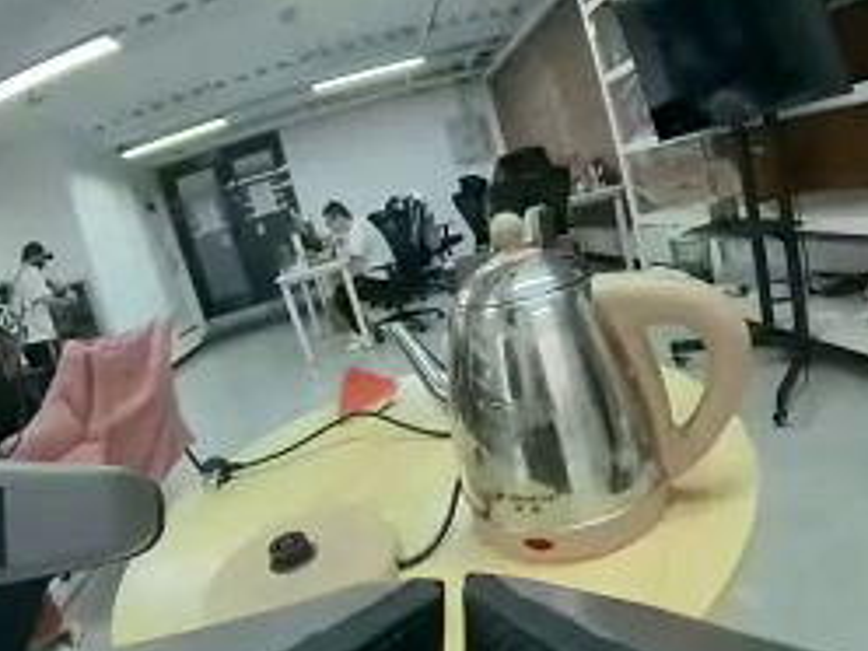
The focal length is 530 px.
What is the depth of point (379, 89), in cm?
530.5
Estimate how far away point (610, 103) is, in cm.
286.7
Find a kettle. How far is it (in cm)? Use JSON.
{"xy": [575, 446], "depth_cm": 31.4}
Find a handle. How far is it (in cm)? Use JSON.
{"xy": [638, 302], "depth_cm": 31.4}
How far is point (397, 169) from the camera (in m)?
5.319
